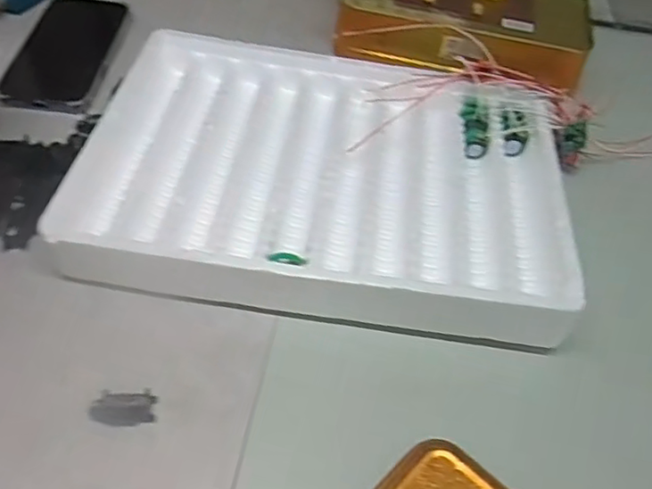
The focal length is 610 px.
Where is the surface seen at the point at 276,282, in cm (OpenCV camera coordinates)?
(-3.2, 2.4, 39.6)

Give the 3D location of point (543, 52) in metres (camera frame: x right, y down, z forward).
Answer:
(0.196, -0.174, 0.555)

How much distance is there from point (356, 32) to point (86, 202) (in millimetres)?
303

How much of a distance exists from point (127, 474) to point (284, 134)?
0.905 ft

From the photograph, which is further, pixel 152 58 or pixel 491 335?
pixel 152 58

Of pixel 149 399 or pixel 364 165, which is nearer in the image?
pixel 149 399

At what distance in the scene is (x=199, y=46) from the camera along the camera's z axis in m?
0.533

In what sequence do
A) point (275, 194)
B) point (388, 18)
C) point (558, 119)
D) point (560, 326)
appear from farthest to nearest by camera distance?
point (388, 18), point (558, 119), point (275, 194), point (560, 326)

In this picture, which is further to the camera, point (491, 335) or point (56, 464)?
point (491, 335)

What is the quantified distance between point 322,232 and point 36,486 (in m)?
0.225

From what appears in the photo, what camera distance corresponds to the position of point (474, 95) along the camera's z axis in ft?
1.673

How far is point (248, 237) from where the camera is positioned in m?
0.416

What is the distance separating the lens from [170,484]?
32.8 centimetres

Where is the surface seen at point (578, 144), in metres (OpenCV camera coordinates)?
(0.202, -0.080, 0.492)

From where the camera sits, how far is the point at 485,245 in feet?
1.447

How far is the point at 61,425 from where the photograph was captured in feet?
1.119

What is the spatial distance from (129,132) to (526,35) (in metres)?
0.365

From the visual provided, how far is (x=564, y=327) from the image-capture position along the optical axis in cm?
38.8

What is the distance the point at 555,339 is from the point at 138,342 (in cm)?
26.3

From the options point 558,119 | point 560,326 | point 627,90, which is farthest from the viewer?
point 627,90

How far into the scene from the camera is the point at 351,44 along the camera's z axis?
0.581 meters

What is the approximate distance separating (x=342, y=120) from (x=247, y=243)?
0.492ft

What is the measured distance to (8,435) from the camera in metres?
0.336
